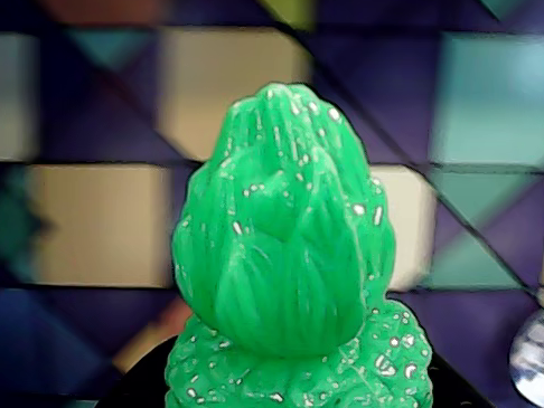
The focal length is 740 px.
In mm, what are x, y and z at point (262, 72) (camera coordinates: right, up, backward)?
(-4, 51, -286)

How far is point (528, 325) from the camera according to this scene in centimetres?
31.9

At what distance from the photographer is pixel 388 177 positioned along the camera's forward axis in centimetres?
29.8

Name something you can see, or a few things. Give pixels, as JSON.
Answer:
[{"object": "green pineapple", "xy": [296, 319]}]

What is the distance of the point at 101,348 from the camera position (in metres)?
0.324

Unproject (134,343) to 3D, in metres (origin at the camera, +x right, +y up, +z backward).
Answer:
(-0.060, -0.061, -0.323)

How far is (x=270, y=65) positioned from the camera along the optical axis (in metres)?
0.285

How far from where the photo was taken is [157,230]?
30.5cm

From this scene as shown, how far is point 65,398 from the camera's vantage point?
0.333m

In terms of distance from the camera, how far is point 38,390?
33.2cm

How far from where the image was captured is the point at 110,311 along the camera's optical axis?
318mm
